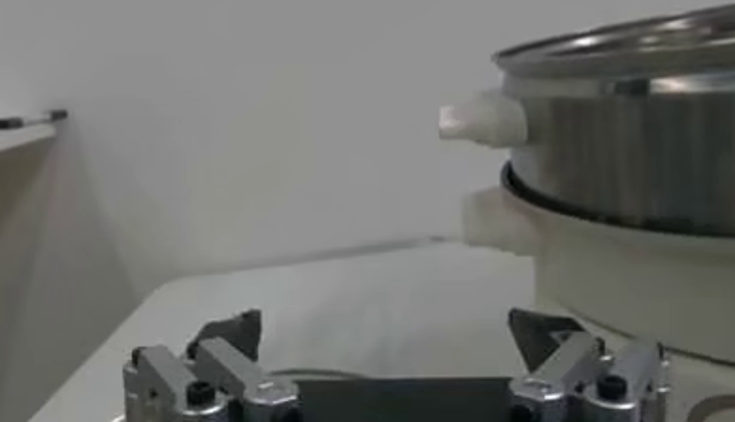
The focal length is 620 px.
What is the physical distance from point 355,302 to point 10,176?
18.95 inches

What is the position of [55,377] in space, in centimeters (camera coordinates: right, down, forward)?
(-42.3, 22.5, 83.7)

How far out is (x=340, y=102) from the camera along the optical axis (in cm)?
70.5

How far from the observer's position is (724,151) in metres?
0.23

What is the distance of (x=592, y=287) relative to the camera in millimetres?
297

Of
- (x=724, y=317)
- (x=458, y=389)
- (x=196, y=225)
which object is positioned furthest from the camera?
(x=196, y=225)

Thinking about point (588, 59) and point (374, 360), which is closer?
point (588, 59)

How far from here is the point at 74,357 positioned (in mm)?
825

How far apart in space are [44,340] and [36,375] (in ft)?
0.18

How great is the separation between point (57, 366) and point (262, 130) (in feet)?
1.43

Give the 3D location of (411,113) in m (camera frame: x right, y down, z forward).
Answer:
(0.049, -0.110, 0.701)

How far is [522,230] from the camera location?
0.33 meters

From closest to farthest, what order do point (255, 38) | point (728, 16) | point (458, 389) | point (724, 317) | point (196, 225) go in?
point (458, 389), point (724, 317), point (728, 16), point (255, 38), point (196, 225)

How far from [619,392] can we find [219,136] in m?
0.63

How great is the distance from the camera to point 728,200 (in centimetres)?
23.5

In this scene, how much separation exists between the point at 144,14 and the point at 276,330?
39.6 cm

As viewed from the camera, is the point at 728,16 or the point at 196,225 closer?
the point at 728,16

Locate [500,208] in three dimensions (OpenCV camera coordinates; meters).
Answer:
(0.073, -0.002, 0.347)

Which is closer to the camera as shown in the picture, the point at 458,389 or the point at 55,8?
the point at 458,389

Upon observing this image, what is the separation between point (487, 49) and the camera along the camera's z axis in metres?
0.68

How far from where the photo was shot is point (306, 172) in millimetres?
729

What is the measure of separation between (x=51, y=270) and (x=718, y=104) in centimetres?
78.9

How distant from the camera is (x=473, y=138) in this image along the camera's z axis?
0.32 meters
